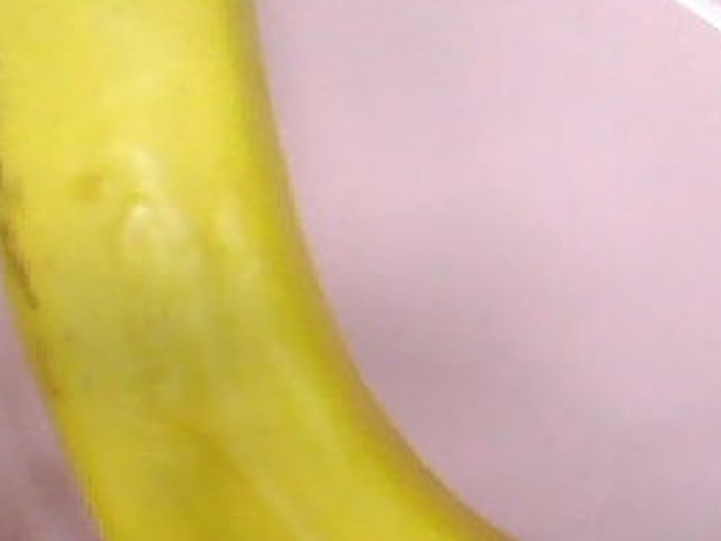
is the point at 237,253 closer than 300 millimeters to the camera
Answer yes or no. yes
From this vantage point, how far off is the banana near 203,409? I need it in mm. about 158 millimeters
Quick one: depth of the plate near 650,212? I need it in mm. about 228 millimeters
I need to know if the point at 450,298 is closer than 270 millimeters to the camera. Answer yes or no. yes
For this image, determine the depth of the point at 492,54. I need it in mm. about 231 millimeters
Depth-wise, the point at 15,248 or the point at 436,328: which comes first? the point at 15,248
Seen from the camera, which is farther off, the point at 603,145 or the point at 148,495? the point at 603,145
